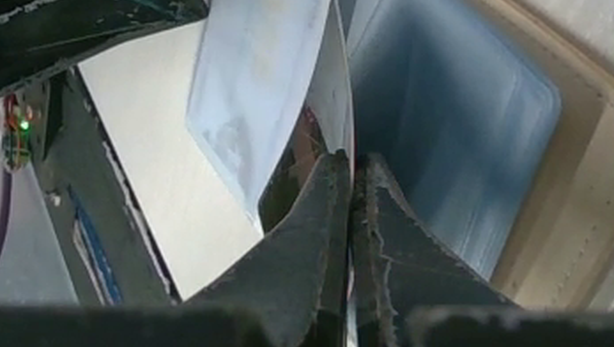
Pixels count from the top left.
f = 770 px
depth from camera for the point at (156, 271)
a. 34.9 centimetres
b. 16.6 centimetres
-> a.
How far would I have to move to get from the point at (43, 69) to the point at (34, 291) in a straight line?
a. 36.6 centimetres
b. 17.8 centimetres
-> a.
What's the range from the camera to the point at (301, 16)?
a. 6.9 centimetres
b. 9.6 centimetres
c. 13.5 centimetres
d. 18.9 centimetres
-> d.
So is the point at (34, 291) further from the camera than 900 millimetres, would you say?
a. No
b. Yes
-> a.
